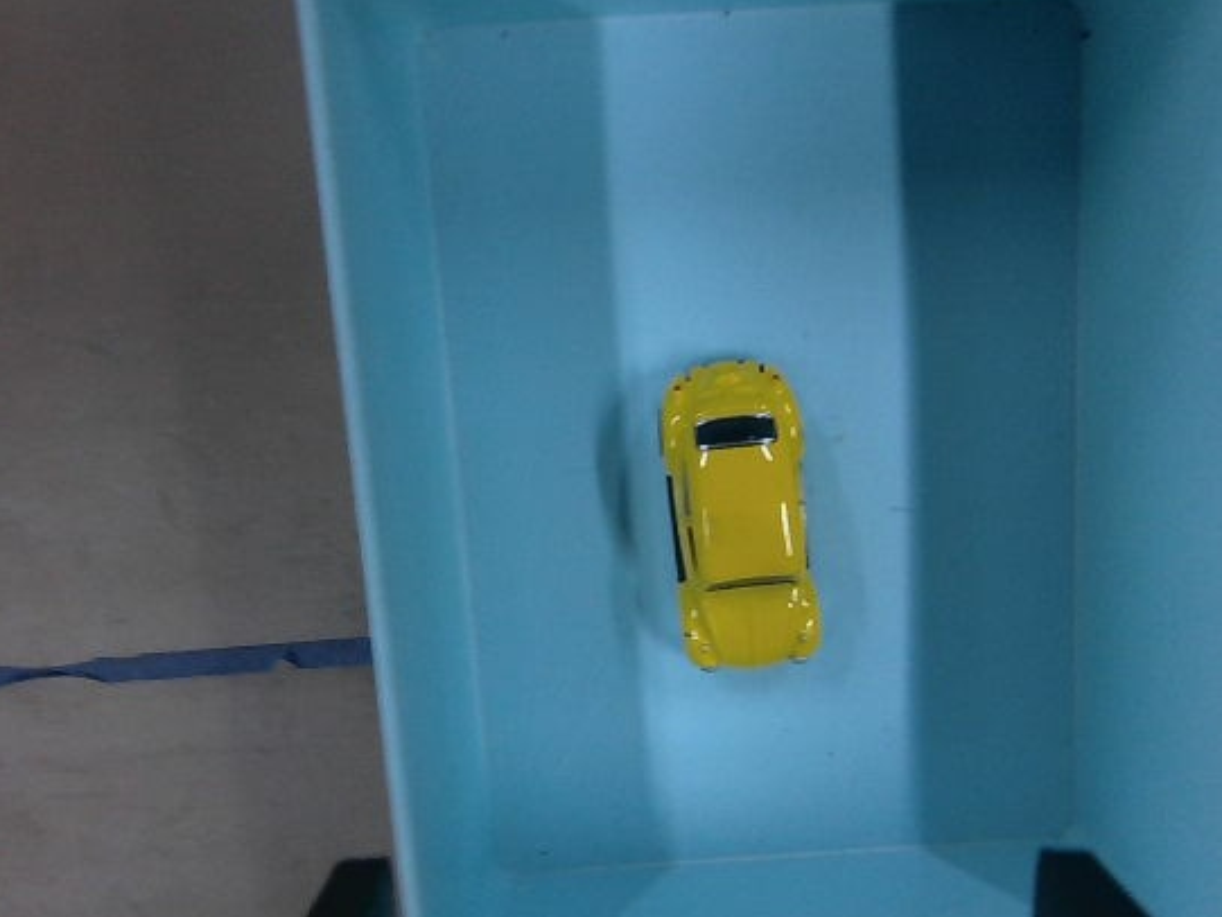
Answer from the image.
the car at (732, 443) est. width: 44mm
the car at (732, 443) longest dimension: 103mm
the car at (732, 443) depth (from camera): 330mm
